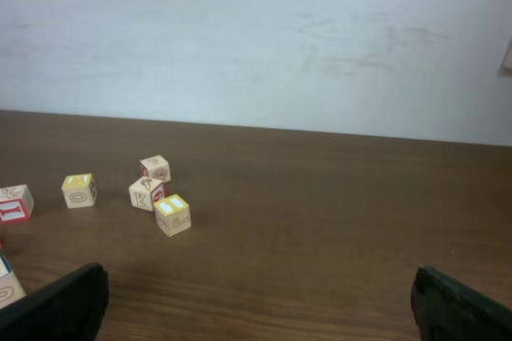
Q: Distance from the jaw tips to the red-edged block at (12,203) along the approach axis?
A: 9.4 inches.
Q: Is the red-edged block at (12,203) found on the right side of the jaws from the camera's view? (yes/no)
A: No.
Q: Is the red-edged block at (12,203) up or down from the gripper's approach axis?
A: Down.
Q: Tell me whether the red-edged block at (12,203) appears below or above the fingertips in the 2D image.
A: Above.
